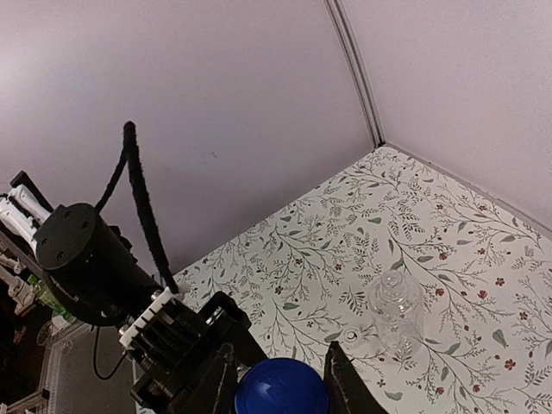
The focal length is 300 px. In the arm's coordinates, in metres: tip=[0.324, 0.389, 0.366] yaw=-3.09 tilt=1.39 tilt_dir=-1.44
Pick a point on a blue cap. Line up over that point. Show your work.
Blue cap: pixel (279, 385)
Where the gripper would land: below the picture
Offset right in the picture ~ 0.002 m
Offset up in the picture ~ -0.014 m (measured in the arm's xy plane; from this camera angle, the point appears above the landing spot)
Picture right, in the arm's axes = (cos(yaw), sin(yaw)) = (cos(-3.09), sin(-3.09)) = (-0.999, -0.052)
Picture up, in the arm's axes = (-sin(yaw), cos(yaw)) = (0.052, -0.999)
Move = offset right * picture right + offset up * picture up = 0.002 * (-0.999, -0.052) + (-0.014) * (0.052, -0.999) = (-0.003, 0.014) m
Goal = tip + move = (0.324, 0.389) + (-0.003, 0.014) = (0.321, 0.403) m
Distance to move = sqrt((-0.003)**2 + 0.014**2) = 0.014 m
Lined up to begin with (within 0.02 m)? 0.014 < 0.02, so yes
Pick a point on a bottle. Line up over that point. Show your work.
Bottle: pixel (395, 295)
Where the gripper would land: below the picture
Offset right in the picture ~ 0.056 m
Offset up in the picture ~ 0.138 m
Picture right, in the arm's axes = (cos(yaw), sin(yaw)) = (cos(-3.09), sin(-3.09)) = (-0.999, -0.052)
Picture up, in the arm's axes = (-sin(yaw), cos(yaw)) = (0.052, -0.999)
Move = offset right * picture right + offset up * picture up = 0.056 * (-0.999, -0.052) + 0.138 * (0.052, -0.999) = (-0.049, -0.141) m
Goal = tip + move = (0.324, 0.389) + (-0.049, -0.141) = (0.275, 0.248) m
Distance to move = sqrt((-0.049)**2 + (-0.141)**2) = 0.149 m
Lined up to begin with (within 0.02 m)? 0.149 >= 0.02, so no
